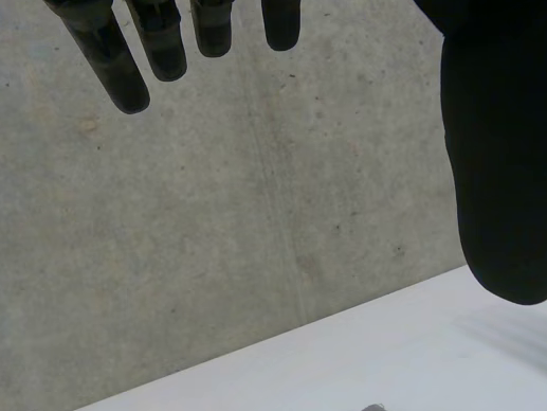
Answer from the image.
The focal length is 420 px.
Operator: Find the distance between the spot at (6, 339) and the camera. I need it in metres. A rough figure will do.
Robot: Somewhere near 0.62 m.
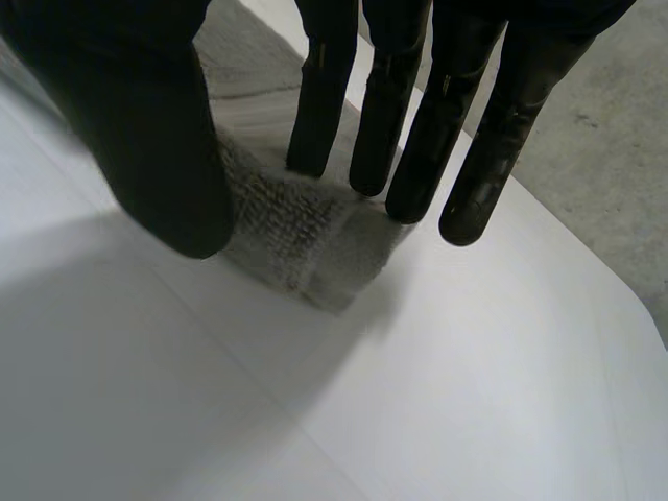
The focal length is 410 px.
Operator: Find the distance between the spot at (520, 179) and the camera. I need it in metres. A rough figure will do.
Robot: Somewhere near 0.57 m.
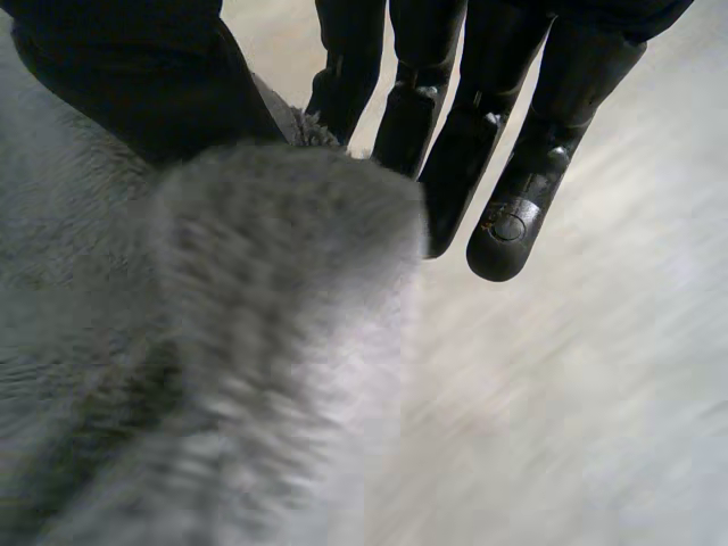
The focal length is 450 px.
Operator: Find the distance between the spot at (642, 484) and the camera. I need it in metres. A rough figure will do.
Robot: Somewhere near 0.53 m.
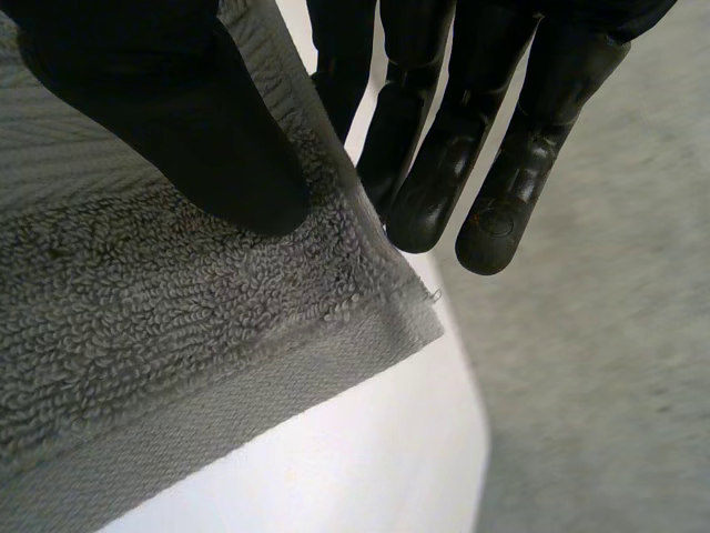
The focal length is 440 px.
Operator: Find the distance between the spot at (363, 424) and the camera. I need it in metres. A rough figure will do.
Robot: Somewhere near 0.31 m.
